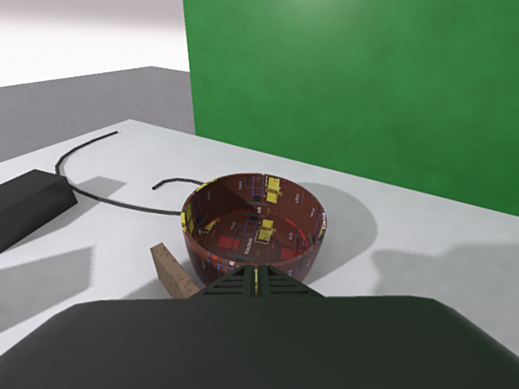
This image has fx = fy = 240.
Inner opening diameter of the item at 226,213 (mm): 103
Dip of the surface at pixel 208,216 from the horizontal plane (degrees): 82
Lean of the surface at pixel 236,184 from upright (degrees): 1
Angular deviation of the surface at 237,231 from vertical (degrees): 90
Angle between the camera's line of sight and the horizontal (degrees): 35
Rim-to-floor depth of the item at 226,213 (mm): 42
